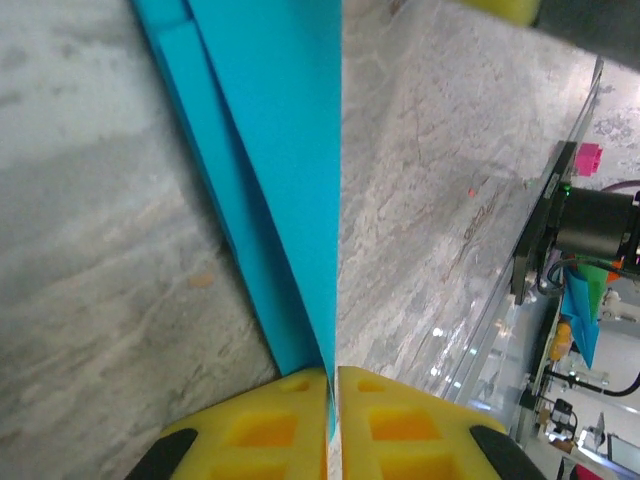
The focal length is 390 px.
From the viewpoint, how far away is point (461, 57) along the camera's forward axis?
0.425 ft

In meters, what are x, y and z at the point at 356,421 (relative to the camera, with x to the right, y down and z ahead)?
(0.005, 0.030, 0.066)

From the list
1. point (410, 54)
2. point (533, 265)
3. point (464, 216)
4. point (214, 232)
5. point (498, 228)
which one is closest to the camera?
point (214, 232)

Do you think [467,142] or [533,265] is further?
[533,265]

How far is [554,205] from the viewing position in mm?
350

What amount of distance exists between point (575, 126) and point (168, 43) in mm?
503

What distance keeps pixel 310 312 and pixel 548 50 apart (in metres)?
0.24

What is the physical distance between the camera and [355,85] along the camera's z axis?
0.09 meters

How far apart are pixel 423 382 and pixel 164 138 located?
168mm

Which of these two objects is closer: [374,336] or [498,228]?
[374,336]

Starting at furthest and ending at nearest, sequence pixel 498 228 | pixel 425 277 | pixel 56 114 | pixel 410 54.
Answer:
pixel 498 228 > pixel 425 277 > pixel 410 54 > pixel 56 114

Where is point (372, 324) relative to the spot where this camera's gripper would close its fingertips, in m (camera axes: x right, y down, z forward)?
(0.013, -0.009, 0.029)

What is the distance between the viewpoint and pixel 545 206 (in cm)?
34.2

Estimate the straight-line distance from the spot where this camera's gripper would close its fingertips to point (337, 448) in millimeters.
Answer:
41

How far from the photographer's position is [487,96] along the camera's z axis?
16.1cm

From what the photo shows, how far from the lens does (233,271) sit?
6.9 centimetres

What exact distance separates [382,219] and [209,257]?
5.9cm

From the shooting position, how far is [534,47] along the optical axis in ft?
0.67

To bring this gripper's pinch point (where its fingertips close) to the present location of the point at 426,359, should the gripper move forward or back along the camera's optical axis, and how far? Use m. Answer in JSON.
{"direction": "forward", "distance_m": 0.085}

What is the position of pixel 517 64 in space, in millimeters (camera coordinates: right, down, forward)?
(92, -84, 186)

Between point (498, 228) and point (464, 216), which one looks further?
point (498, 228)

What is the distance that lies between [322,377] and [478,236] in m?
0.15

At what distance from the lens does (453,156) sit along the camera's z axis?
0.14 meters

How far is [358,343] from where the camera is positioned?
117 millimetres

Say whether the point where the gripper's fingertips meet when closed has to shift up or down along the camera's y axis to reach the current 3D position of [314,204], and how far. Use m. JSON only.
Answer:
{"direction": "up", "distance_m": 0.042}

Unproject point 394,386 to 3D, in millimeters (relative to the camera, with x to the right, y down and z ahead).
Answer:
(14, 29, 78)

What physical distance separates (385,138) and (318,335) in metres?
0.05
